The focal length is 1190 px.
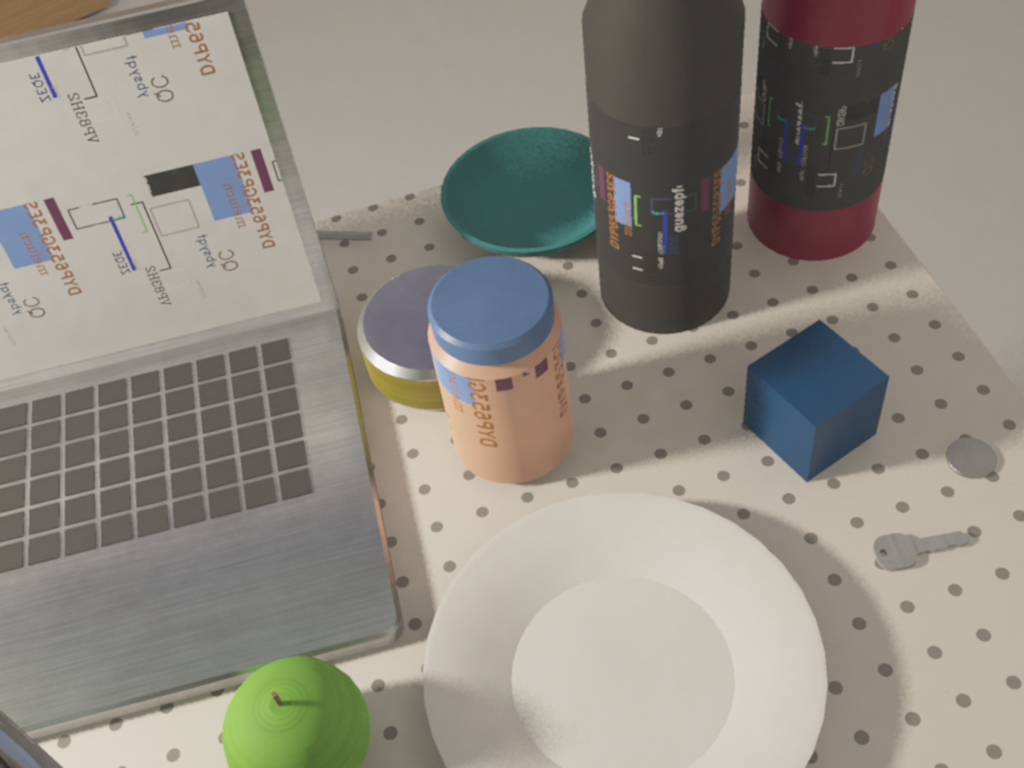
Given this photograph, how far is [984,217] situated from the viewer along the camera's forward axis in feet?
5.664

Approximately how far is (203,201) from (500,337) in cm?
19.9

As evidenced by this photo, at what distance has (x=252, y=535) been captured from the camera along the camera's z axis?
0.609m

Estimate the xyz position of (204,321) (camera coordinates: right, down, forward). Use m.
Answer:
(-0.177, -0.036, 0.686)

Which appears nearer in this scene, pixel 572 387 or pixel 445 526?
pixel 445 526

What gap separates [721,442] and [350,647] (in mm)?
219

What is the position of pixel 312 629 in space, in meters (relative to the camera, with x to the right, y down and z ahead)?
(-0.096, 0.118, 0.572)

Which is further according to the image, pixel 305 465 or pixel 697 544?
pixel 305 465

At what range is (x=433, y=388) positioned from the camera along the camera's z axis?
0.641 metres

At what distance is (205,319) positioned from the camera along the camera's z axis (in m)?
0.685

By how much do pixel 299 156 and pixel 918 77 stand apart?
101.9 centimetres

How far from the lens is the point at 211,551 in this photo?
606 millimetres

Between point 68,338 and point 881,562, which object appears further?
point 68,338

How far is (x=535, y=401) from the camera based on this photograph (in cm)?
57.2

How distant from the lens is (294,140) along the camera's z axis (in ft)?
6.557

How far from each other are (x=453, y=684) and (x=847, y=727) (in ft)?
0.580

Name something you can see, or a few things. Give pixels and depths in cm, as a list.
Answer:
- bowl [523,192]: 75.7 cm
- plate [624,645]: 55.9 cm

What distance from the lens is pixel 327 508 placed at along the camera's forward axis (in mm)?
614
